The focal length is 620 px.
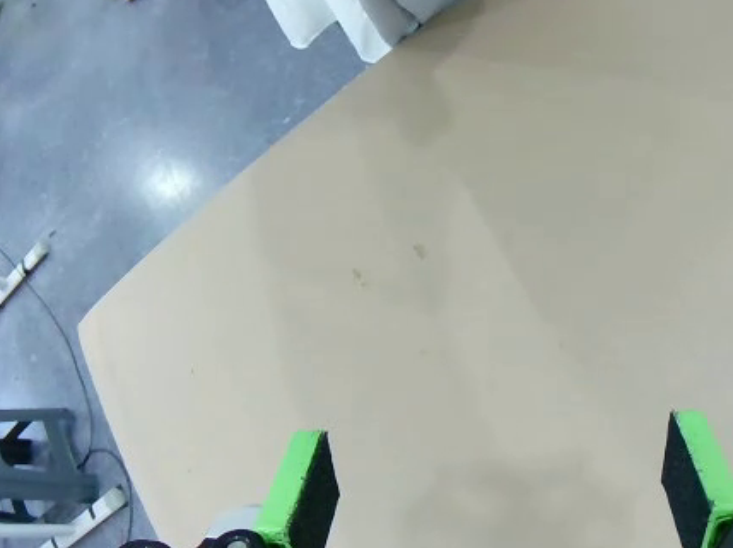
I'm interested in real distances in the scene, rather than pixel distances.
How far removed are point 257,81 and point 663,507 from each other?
167.5cm

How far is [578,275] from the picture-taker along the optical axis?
1.448 ft

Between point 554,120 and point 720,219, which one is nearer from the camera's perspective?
point 720,219

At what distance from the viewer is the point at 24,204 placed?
2.151 metres

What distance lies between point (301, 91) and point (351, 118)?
47.70 inches

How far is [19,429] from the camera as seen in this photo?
166.1cm

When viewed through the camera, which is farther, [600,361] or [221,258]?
[221,258]

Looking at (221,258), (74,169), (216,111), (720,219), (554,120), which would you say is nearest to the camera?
(720,219)

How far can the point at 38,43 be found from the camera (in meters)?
2.421

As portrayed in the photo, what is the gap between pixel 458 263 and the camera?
48.3 centimetres

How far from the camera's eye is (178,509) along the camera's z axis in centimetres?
54.1

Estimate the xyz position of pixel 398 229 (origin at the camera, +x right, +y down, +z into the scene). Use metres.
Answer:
(0.027, -0.037, 0.511)

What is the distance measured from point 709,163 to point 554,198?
0.417ft

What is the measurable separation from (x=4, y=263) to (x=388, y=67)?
2.141 meters

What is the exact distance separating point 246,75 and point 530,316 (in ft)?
5.149

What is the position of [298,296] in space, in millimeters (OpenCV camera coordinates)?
(-60, 20, 536)

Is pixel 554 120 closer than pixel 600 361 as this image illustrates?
No

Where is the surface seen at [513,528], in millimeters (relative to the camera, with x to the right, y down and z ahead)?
(104, 189, 420)

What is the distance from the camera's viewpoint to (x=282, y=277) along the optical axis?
1.795 ft

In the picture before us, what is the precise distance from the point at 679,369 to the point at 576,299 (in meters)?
0.093

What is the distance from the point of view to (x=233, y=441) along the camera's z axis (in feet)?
1.744

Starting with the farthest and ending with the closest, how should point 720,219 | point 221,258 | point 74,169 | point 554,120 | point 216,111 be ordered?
point 74,169 > point 216,111 > point 221,258 > point 554,120 > point 720,219

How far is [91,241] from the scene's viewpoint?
6.317 ft
